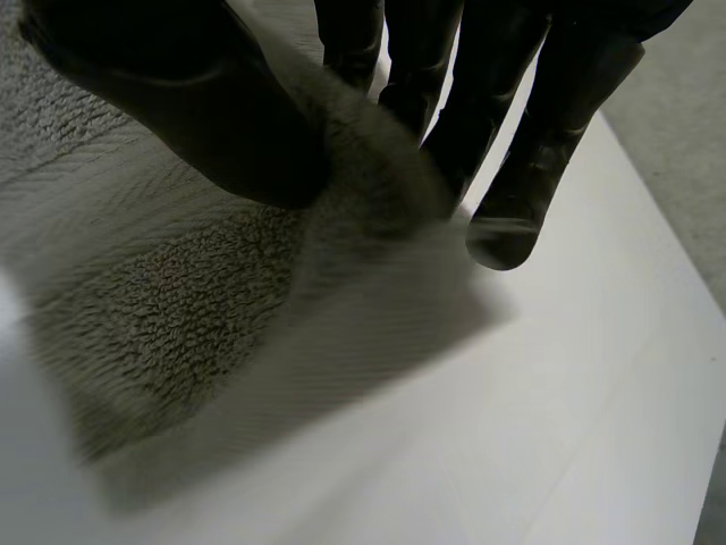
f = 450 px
| camera range to point <701, 178> | 55 cm |
| point <716, 277> depth value | 57 cm |
| 3D distance between point <685, 131> and point <642, 189> | 8 cm |
| measured depth of point <685, 131> | 55 cm |
| point <631, 143> / point <698, 218> distance | 13 cm |
